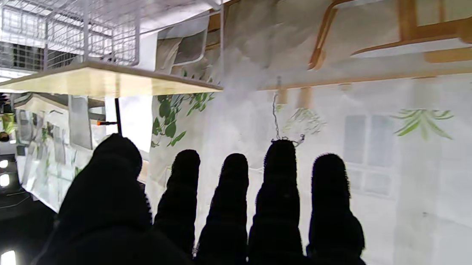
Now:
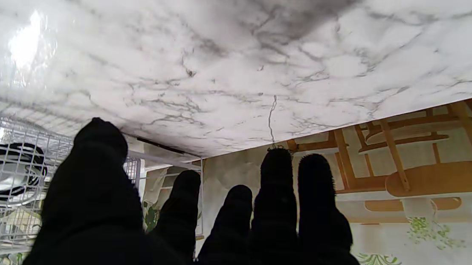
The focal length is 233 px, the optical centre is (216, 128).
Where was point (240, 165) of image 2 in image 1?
[266, 28]
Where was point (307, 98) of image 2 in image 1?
out of view
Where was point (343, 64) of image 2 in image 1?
out of view
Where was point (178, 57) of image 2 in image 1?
out of view
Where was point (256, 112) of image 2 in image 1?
out of view
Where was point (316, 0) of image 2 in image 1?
out of view
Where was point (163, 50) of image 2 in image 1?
out of view
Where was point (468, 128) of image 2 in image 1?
out of view
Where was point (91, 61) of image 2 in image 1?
out of view
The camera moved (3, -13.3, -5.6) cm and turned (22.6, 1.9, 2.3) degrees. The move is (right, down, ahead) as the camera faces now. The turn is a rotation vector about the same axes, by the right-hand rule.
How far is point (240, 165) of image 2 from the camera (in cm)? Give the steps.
Match in image 1: (266, 28)
Lens distortion: small
Corrected for the turn = (266, 28) rotated by (-22.6, -1.9, -2.3) degrees = (252, 124)
Parallax in y = 124 - 165 = -41 px
Pixels from centre = 124 - 128 = -4 px
Depth = (focal length * move down - pixels from centre * move ahead) / parallax = (233 * (-13.3) - (-4) * (-5.6)) / (-41) = (-3098.9 - 22.4) / (-41) = -3121.3 / (-41) = 76.1 cm
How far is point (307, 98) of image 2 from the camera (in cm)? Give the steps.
Match in image 1: out of view, so can't triangulate
Depth by eye ~ 27.6 cm
